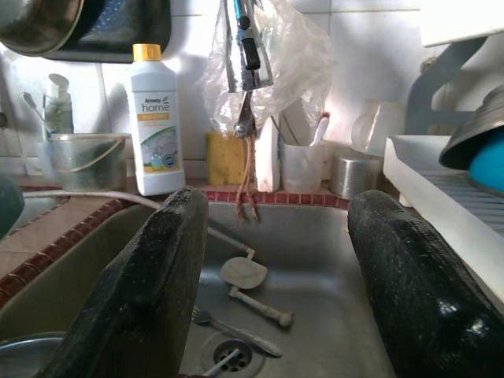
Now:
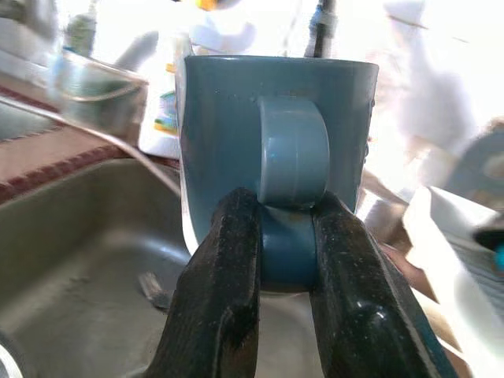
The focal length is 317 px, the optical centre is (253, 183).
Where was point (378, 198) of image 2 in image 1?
[356, 162]
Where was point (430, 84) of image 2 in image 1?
[361, 53]
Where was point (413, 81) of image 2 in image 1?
[343, 56]
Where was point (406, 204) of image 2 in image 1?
[381, 158]
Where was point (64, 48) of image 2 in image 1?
[48, 133]
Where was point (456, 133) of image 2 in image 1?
[399, 85]
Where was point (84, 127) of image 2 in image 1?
[87, 191]
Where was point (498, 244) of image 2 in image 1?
[465, 162]
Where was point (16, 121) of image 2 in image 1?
[27, 209]
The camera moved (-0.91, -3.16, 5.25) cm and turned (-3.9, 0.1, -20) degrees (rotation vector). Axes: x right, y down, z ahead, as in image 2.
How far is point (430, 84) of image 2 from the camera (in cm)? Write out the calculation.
Same point in image 1: (361, 53)
Lens distortion: small
Without the rotation = (361, 53) rotated by (3.9, -0.1, 20) degrees = (406, 74)
Shift in x = 406 - 430 = -24 px
Pixels from centre = 406 - 253 = 153 px
Depth = (focal length * move right - pixels from centre * move ahead) / shift = (317 * (-0.91) - 153 * 5.25) / (-24) = (-288.47 - 803.25) / (-24) = -1091.72 / (-24) = 45.5 cm
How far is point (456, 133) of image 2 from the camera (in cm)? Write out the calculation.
Same point in image 1: (399, 85)
Lens distortion: small
Without the rotation = (399, 85) rotated by (3.9, -0.1, 20) degrees = (430, 119)
Shift in x = 430 - 456 = -26 px
Pixels from centre = 430 - 253 = 177 px
Depth = (focal length * move right - pixels from centre * move ahead) / shift = (317 * (-0.91) - 177 * 5.25) / (-26) = (-288.47 - 929.25) / (-26) = -1217.72 / (-26) = 46.8 cm
